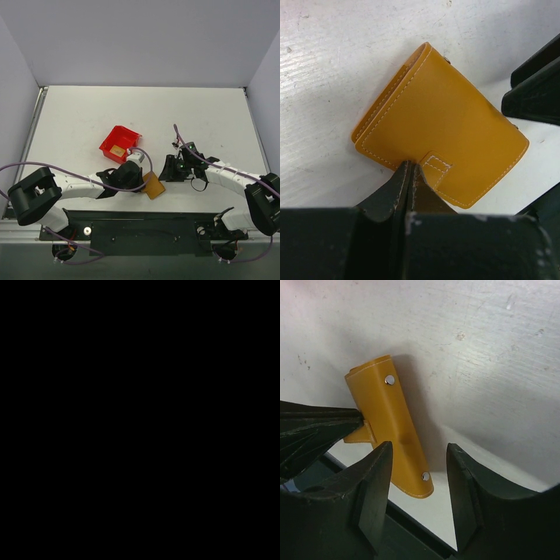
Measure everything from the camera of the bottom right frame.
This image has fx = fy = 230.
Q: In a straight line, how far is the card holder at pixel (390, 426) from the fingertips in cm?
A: 3.0 cm.
